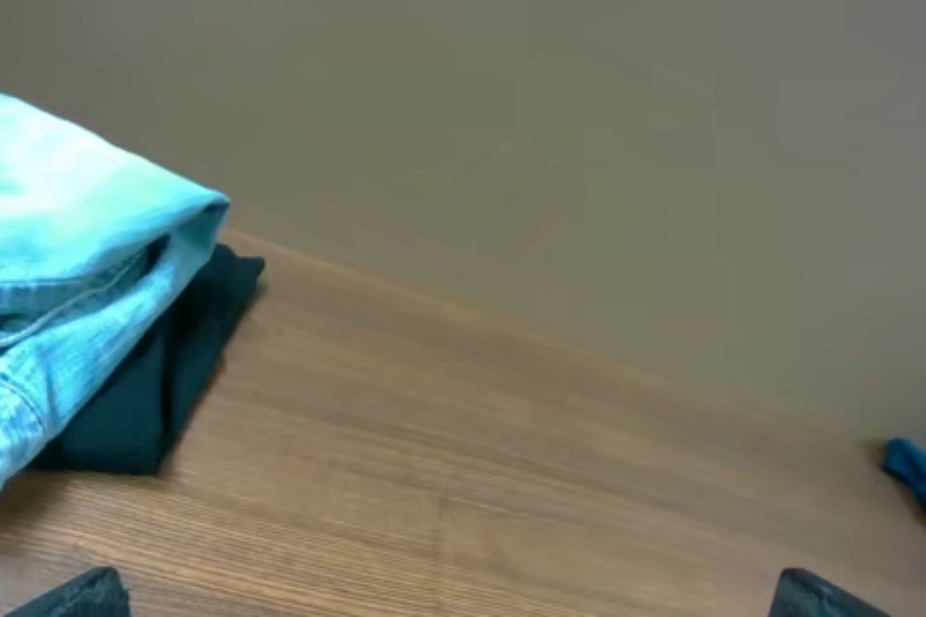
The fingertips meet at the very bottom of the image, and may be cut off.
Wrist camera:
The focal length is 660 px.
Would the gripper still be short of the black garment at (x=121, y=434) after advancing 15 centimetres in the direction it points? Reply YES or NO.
YES
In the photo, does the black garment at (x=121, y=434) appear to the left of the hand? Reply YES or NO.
YES
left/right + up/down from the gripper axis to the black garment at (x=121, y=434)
15.3 centimetres left; 8.9 centimetres down
